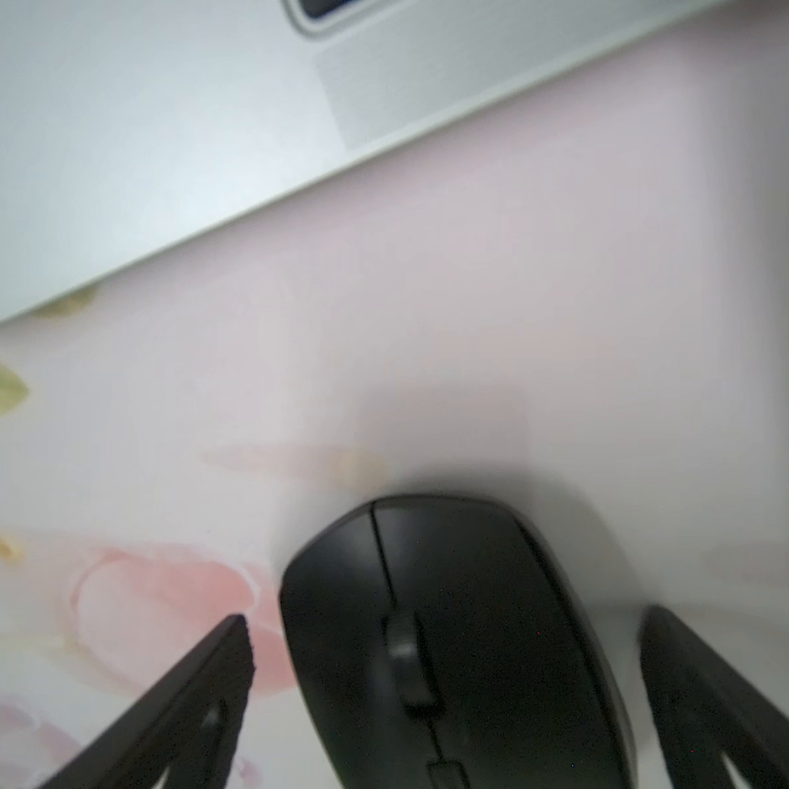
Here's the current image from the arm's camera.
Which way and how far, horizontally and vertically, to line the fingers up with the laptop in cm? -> Move 6.0 cm left and 8.9 cm up.
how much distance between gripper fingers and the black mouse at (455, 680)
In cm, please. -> About 2.3 cm.
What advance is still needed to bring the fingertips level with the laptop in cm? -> 1.0 cm more.
